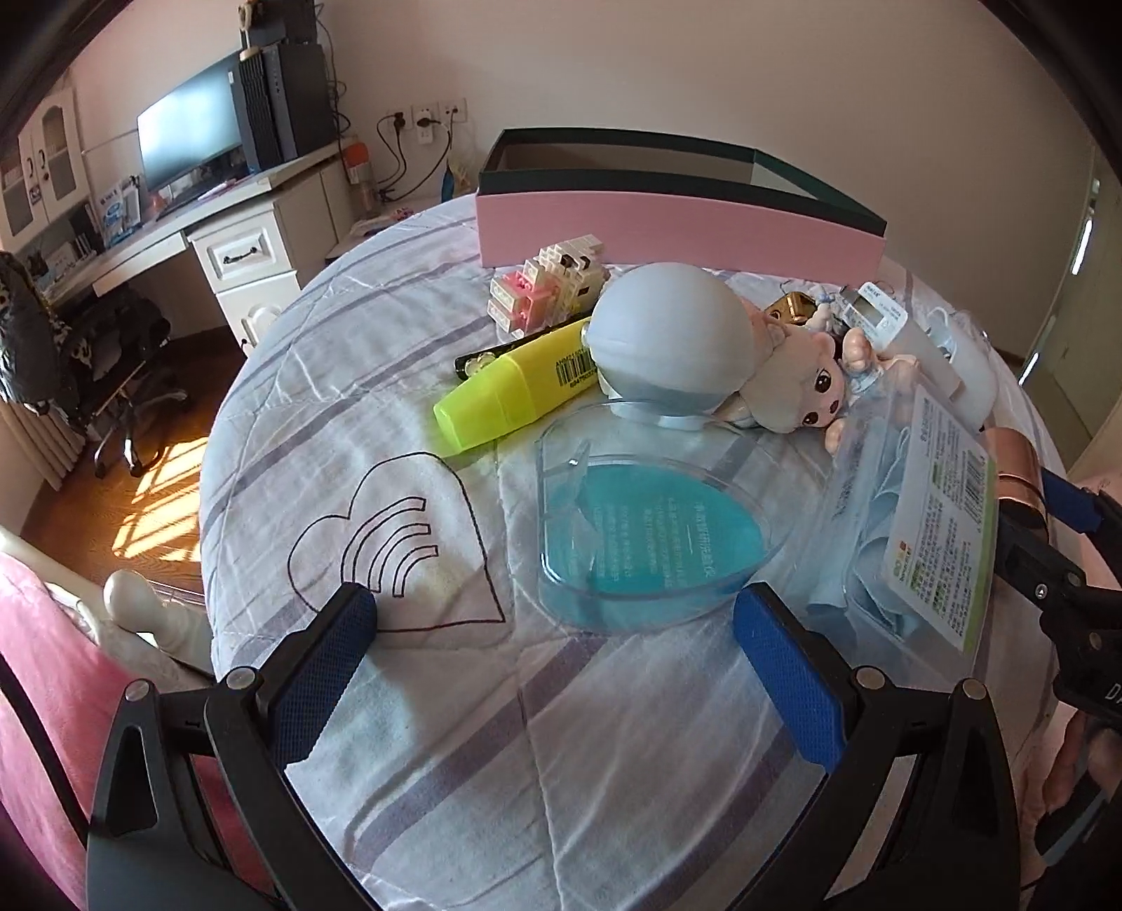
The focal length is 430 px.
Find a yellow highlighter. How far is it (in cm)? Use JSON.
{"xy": [535, 378], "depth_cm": 14.3}
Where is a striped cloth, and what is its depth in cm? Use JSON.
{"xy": [500, 757], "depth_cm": 8.3}
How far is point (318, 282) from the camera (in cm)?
24.2
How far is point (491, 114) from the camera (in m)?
0.99
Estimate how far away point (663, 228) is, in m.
0.22
